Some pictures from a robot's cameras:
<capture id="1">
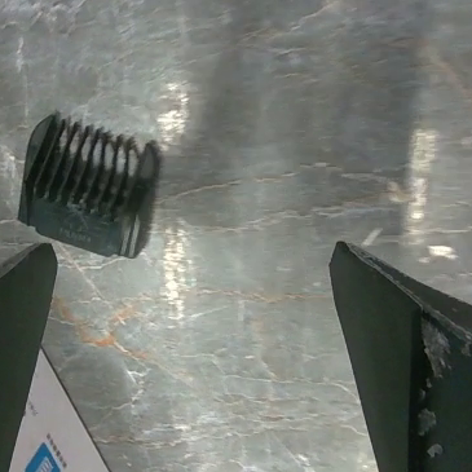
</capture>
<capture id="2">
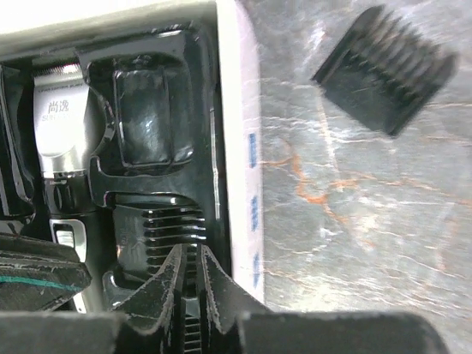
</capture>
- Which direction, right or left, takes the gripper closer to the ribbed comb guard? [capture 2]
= right
